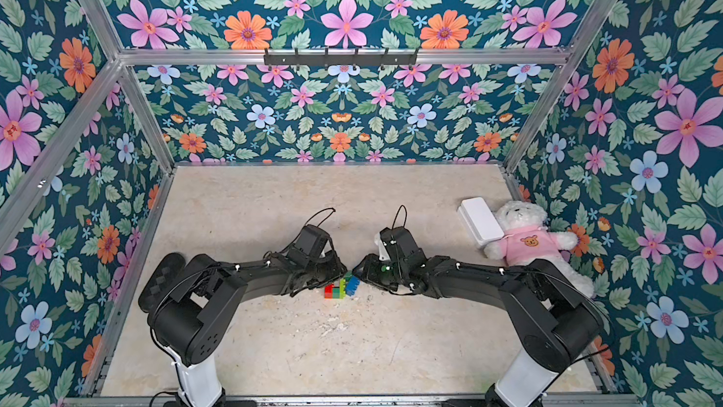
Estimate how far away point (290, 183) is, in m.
1.18
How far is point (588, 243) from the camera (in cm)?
92.2
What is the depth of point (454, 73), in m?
1.01
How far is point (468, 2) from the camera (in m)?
0.85
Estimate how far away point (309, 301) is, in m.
0.92
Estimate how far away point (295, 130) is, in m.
1.16
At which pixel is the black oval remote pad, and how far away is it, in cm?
(173, 266), 95.8 cm
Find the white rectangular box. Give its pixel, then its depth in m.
(479, 221), 1.025 m
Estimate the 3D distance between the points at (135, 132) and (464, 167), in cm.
106.2
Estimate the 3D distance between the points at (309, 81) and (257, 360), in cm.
74.4
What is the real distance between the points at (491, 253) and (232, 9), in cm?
90.5
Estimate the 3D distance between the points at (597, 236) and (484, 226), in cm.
25.9
